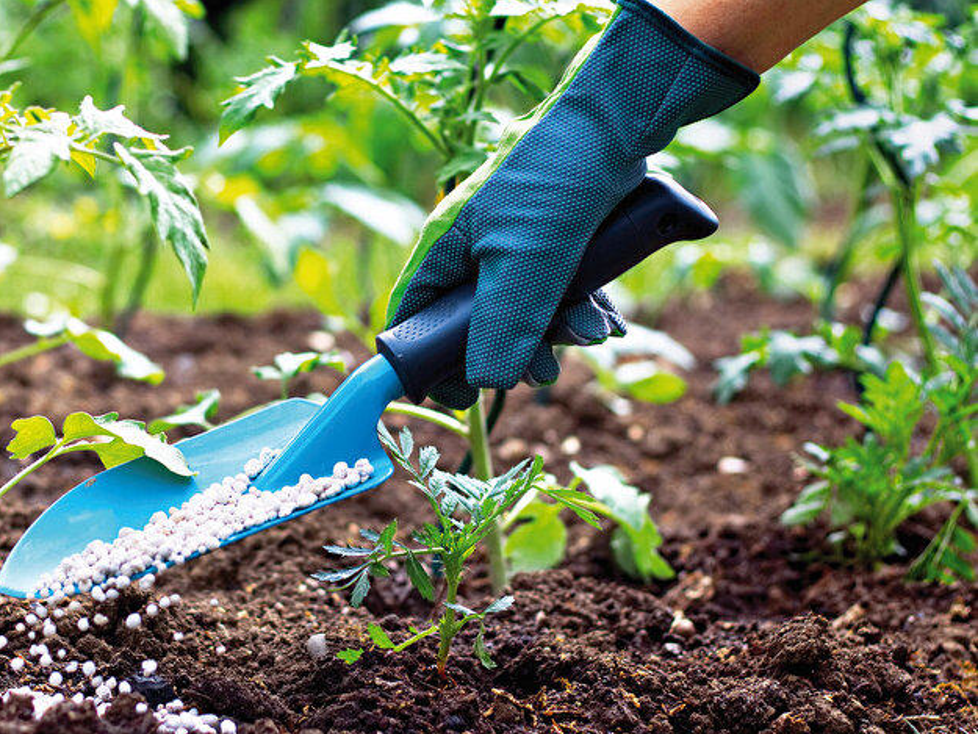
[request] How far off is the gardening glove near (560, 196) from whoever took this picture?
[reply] 63.7 centimeters.
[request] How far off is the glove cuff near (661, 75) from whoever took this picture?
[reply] 63.2 centimeters.
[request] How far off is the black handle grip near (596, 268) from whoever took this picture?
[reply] 66.3 centimeters.
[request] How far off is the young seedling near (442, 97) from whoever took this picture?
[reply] 71.0 centimeters.
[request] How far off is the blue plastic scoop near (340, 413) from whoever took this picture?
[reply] 65.6 centimeters.
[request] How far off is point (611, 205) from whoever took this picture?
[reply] 65.1 centimeters.
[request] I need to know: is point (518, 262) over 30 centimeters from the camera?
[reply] Yes.
